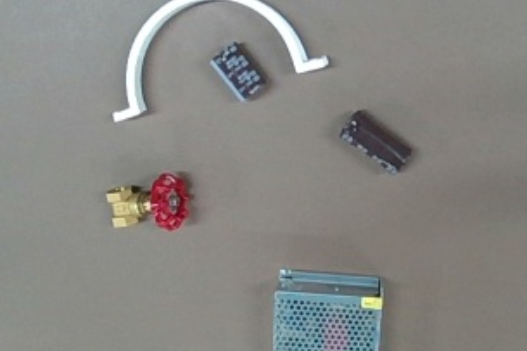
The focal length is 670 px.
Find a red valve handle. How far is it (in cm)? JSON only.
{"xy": [170, 197], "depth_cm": 60.5}
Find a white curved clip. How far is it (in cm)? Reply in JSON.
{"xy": [304, 64], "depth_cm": 58.7}
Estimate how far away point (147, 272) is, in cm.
65.8
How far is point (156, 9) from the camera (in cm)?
60.9
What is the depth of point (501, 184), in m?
0.62
